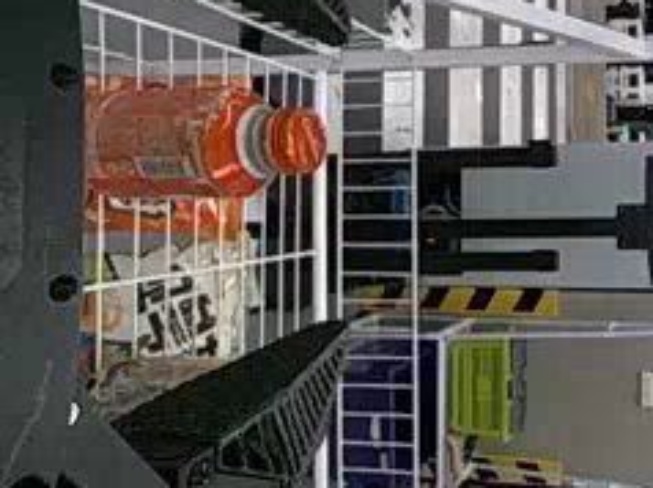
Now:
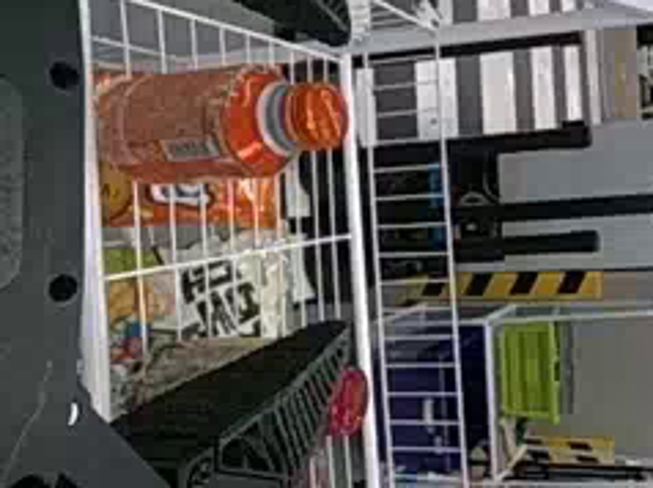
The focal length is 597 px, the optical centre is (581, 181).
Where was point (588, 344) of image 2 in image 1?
[541, 363]
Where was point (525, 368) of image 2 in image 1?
[477, 386]
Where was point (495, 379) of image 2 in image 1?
[446, 396]
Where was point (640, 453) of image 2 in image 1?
[588, 475]
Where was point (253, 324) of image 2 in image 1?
[207, 337]
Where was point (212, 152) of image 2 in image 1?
[188, 172]
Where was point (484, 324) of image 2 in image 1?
[438, 339]
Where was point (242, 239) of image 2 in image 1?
[203, 251]
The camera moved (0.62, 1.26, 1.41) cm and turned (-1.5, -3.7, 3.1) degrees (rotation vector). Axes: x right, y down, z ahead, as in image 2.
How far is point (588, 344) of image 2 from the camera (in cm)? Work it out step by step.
Match in image 1: (541, 363)
Lens distortion: small
Without the rotation = (541, 363) rotated by (1.5, 3.7, -3.1) degrees = (589, 347)
Shift in y = 347 - 344 = 3 px, too small to triangulate
Depth by eye ≈ 221.8 cm
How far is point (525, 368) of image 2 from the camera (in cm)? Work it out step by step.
Match in image 1: (477, 386)
Lens distortion: small
Without the rotation = (477, 386) rotated by (1.5, 3.7, -3.1) degrees = (528, 371)
Shift in x = 528 - 525 = 3 px, too small to triangulate
Depth by eye ≈ 193.2 cm
